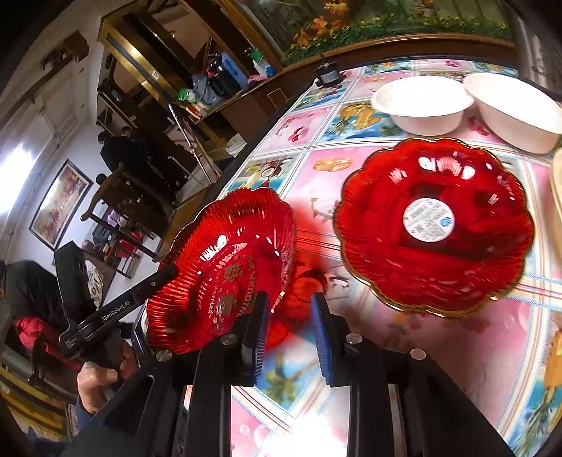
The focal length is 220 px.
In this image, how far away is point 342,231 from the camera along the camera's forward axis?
0.160m

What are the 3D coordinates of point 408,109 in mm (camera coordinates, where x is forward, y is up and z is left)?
(218, 179, -164)

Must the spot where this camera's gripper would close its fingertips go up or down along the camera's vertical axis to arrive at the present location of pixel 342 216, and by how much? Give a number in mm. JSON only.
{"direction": "up", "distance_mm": 57}

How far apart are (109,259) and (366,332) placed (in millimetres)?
3856

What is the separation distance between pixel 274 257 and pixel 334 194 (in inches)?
3.58

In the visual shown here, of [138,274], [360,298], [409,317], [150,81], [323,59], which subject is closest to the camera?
[409,317]

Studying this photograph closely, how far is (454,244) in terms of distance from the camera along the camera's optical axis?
0.127 metres

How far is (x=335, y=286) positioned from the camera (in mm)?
166

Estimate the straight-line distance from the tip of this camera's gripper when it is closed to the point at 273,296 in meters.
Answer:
0.064

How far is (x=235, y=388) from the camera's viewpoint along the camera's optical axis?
0.499 ft

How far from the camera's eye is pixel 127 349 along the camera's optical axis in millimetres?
186

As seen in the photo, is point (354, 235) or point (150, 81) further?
point (150, 81)

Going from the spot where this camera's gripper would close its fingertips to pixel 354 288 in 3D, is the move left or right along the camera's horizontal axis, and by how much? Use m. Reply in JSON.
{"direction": "right", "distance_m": 0.050}

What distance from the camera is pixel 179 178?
3001mm

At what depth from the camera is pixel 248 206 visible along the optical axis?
0.763 ft

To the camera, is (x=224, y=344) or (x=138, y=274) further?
(x=138, y=274)

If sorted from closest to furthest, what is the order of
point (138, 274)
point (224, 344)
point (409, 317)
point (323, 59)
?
1. point (224, 344)
2. point (409, 317)
3. point (323, 59)
4. point (138, 274)

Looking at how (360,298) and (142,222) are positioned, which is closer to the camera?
(360,298)

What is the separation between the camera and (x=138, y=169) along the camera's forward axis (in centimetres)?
223.5

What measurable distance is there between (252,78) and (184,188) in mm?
2203

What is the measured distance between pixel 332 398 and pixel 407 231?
138mm

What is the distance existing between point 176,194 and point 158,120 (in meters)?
1.660

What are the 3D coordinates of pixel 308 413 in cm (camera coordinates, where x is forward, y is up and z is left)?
(11.7, -12.1, -1.5)

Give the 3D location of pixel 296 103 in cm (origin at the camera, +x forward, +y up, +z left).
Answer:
(45.6, 34.2, -2.4)

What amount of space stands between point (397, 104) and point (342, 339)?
287 mm

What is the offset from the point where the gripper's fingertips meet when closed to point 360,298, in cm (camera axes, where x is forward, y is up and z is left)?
(2.0, -0.5, -5.3)

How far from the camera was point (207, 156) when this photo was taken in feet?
7.031
